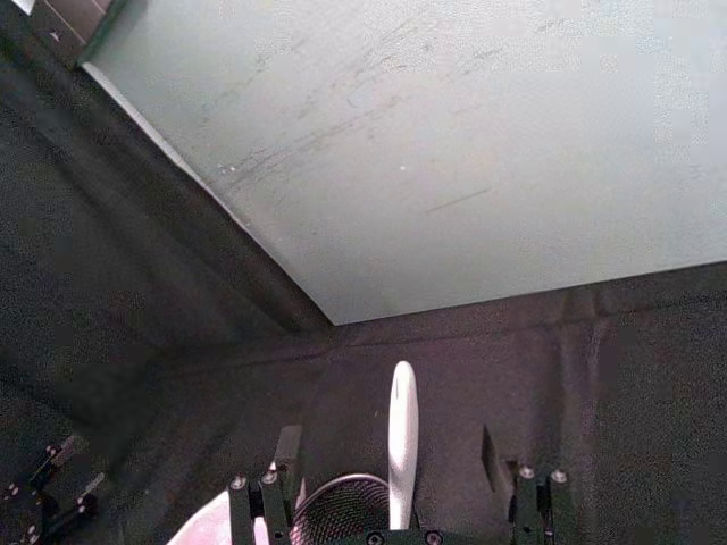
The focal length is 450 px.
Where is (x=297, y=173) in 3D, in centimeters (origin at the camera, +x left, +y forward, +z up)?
(12.1, 82.3, 18.5)

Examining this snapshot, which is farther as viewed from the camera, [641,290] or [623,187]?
[623,187]

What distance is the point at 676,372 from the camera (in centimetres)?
27.7

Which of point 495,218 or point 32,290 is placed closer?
point 495,218

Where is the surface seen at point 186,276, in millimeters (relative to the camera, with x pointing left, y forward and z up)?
(378, 959, -6)

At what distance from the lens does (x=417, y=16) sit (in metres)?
0.563

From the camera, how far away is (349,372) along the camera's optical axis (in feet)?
1.564

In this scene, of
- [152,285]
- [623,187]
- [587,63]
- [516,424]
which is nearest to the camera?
[516,424]

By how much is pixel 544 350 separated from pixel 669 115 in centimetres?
39.3

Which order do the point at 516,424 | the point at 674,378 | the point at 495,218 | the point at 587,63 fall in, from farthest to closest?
the point at 495,218
the point at 587,63
the point at 516,424
the point at 674,378

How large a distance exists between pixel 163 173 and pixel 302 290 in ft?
1.290

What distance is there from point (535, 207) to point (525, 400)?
44.2cm

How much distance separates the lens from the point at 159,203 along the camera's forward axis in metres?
0.900

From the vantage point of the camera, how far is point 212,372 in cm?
68.7

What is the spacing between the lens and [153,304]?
93.6cm

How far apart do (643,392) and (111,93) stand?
0.949m

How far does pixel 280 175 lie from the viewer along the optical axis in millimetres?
843

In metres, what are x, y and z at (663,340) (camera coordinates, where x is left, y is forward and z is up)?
(-0.201, 0.296, -0.044)

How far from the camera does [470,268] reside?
2.749ft

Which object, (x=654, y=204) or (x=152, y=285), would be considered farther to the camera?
(x=152, y=285)

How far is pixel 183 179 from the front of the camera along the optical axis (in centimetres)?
89.6

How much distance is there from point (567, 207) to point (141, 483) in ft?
2.332

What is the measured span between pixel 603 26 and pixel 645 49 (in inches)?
2.13
